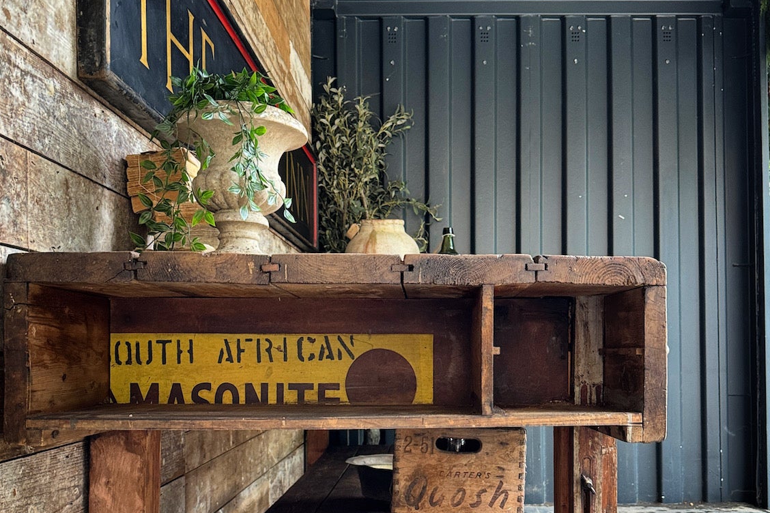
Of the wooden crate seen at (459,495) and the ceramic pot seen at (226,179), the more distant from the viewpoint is the wooden crate.
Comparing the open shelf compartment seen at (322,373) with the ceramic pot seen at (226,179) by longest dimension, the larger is the open shelf compartment.
